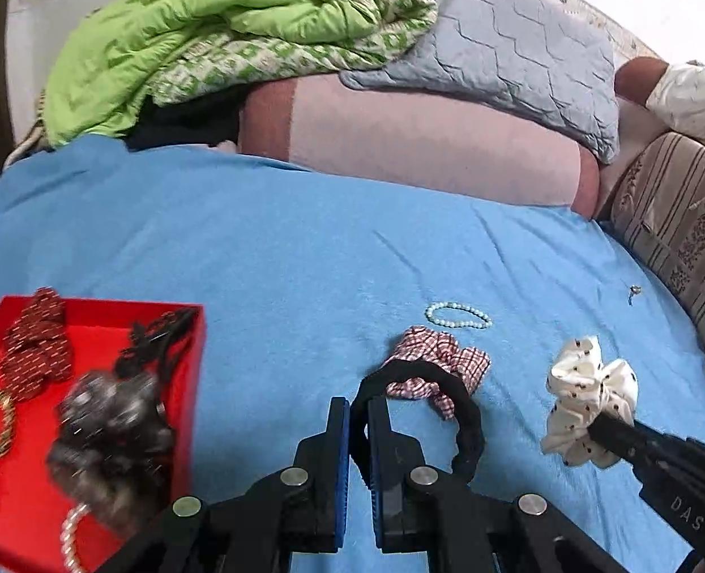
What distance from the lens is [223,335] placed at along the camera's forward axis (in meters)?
0.29

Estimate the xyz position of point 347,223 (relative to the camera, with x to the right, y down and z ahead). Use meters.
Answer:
(-0.007, -0.085, 0.463)

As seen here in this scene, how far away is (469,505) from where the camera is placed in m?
0.06

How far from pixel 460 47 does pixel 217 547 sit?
2.395 ft

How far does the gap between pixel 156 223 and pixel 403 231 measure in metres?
0.33

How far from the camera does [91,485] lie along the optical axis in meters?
0.13

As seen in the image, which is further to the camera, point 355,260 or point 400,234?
point 400,234

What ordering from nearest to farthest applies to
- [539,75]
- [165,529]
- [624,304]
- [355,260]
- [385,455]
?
[165,529] → [385,455] → [355,260] → [624,304] → [539,75]

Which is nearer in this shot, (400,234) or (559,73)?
(400,234)

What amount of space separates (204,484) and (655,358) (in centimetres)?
57.4

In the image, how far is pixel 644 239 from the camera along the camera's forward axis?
0.56 metres

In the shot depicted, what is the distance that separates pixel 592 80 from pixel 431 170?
1.634 feet

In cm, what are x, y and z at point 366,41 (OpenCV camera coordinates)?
(2.2, -43.9, 50.8)

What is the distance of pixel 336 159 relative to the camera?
60.7 centimetres

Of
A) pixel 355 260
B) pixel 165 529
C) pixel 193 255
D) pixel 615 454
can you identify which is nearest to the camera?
pixel 165 529

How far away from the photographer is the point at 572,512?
19.8 centimetres

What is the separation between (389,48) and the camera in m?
0.52

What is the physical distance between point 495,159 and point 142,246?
618 millimetres

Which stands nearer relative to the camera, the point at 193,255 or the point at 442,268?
the point at 193,255

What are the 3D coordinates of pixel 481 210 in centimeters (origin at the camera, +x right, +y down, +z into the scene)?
(22.9, -13.9, 58.3)

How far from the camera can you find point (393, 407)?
0.861 ft

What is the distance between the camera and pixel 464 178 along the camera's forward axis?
0.64 meters

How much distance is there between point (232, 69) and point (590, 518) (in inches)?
30.62
